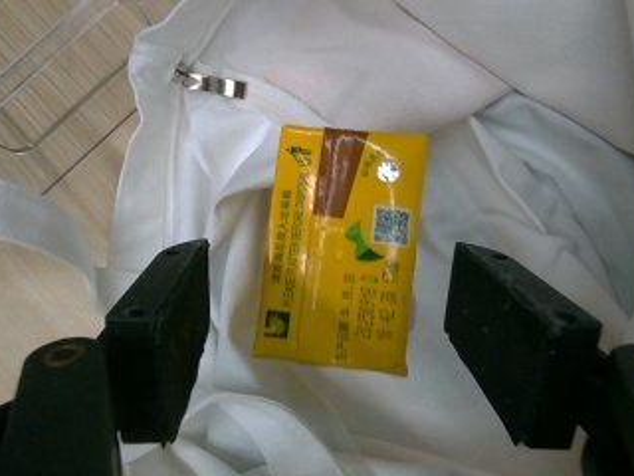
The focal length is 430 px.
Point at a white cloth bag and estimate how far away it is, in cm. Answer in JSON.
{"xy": [561, 149], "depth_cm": 19.4}
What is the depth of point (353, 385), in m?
0.204
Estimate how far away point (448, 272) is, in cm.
21.0
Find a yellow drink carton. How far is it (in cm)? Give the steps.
Location: (343, 246)
Endpoints: (329, 365), (351, 132)
Size in pixels = √((351 − 329)² + (365 − 132)²) = 234 px
Actual size ≈ 6.0 cm
Distance from the camera = focal length × actual size ÷ size in pixels = 430 × 6.0 ÷ 234 = 11.0 cm
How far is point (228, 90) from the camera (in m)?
0.211
